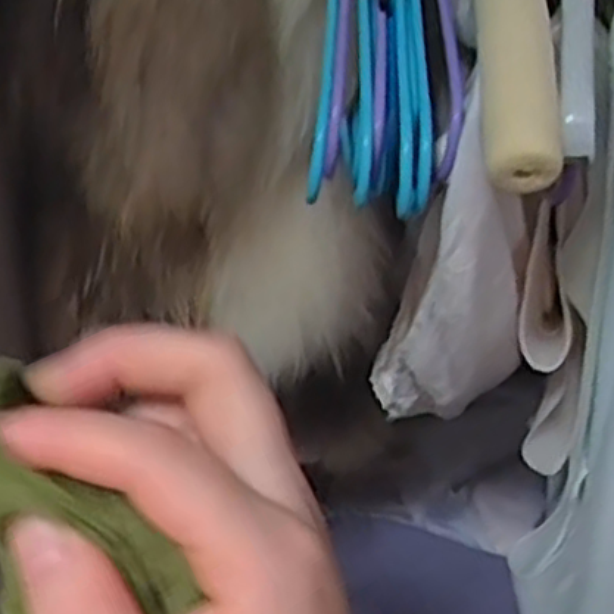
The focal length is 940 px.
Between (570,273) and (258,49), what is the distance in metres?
0.147

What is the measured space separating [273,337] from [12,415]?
19.5 cm

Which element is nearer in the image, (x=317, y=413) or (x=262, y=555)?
(x=262, y=555)

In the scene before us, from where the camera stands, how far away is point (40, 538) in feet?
0.693

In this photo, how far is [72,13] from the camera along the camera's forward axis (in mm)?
329

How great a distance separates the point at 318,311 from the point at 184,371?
0.569 ft

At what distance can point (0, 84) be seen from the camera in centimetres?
34.9

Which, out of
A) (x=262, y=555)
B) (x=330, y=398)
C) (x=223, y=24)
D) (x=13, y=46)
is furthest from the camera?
(x=330, y=398)

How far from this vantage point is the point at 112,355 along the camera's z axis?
22.3cm

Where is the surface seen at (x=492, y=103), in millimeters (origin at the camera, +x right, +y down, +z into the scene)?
(51, -55, 256)

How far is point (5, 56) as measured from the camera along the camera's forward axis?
0.344m

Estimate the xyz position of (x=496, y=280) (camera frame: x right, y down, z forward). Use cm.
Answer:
(6.8, -0.9, 33.6)

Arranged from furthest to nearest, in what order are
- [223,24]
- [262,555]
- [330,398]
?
[330,398]
[223,24]
[262,555]

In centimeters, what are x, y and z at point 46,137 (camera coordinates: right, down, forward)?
(-9.7, -6.3, 35.1)

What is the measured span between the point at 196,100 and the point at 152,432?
0.465 feet

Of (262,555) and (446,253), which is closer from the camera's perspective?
(262,555)

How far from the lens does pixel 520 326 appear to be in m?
0.360

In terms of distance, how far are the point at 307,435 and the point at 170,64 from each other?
0.293 m

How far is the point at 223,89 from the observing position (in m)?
0.319

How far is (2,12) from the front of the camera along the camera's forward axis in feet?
1.108

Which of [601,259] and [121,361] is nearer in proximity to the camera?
[121,361]

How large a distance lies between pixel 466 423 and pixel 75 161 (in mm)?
517

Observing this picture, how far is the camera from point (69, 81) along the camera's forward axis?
0.339m
